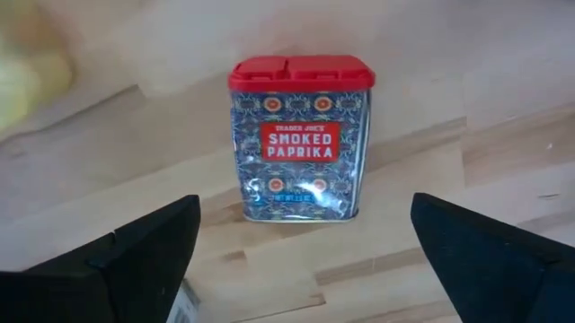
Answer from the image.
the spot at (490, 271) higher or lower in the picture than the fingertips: lower
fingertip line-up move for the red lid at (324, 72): 1 cm to the right / 5 cm up
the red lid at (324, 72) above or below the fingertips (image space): above
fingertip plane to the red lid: 4 cm
